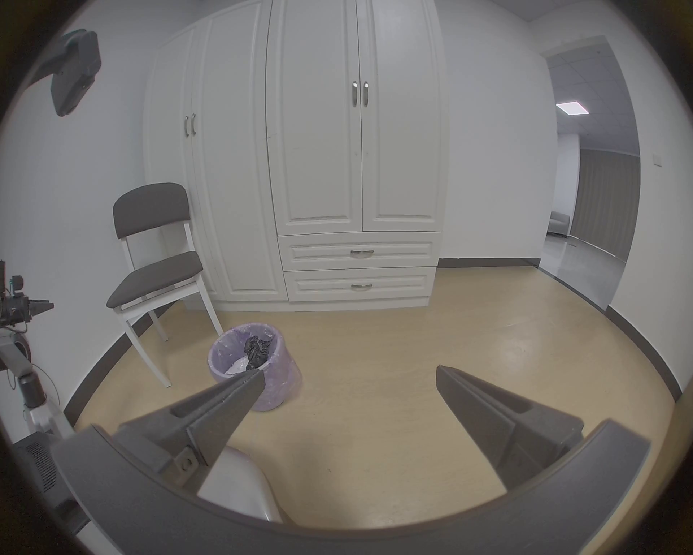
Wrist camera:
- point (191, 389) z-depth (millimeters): 559
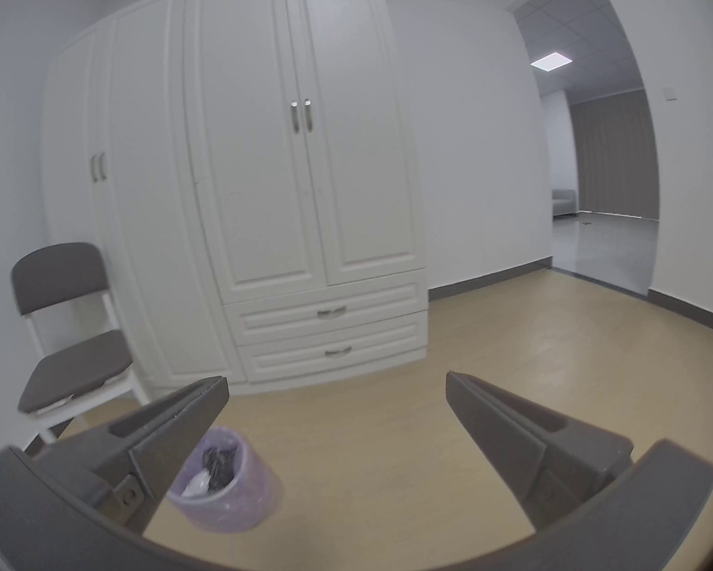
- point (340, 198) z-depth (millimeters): 777
